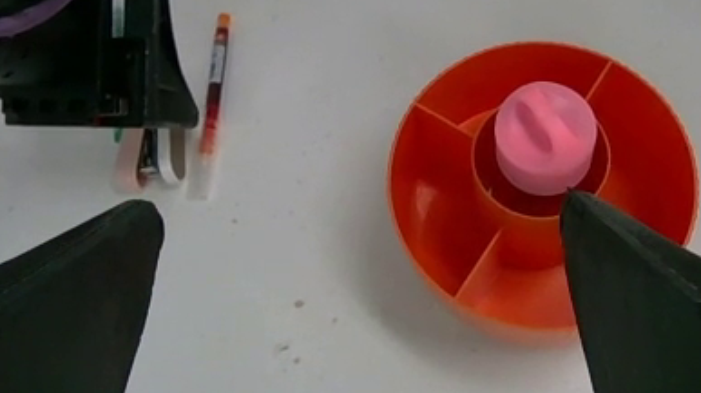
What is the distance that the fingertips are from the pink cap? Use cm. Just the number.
15.5
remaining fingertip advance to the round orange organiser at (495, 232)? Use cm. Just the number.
9.5
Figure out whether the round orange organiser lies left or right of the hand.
right
